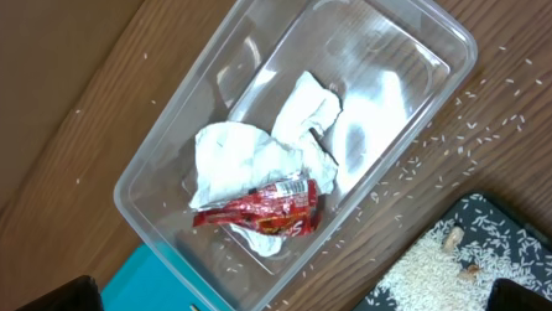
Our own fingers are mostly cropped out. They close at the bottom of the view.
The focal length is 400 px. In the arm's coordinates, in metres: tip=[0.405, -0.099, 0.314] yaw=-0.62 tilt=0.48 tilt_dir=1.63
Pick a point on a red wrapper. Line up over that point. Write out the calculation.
Red wrapper: pixel (275, 211)
Spot straight below the gripper: (393, 168)
Gap right in the picture: about -0.115 m
Gap up in the picture: about -0.045 m
Picture right, in the arm's axes = (cos(yaw), sin(yaw)) = (cos(-0.62), sin(-0.62)) = (0.814, -0.581)
Picture up, in the arm's axes = (-sin(yaw), cos(yaw)) = (0.581, 0.814)
Move = gap right * picture right + gap up * picture up = -0.115 * (0.814, -0.581) + (-0.045) * (0.581, 0.814) = (-0.120, 0.030) m
Target = tip + move = (0.405, -0.099) + (-0.120, 0.030) = (0.285, -0.069) m
Distance to move = sqrt((-0.120)^2 + 0.030^2) = 0.124 m
Lined up to begin with (within 0.02 m)? 0.124 >= 0.02, so no
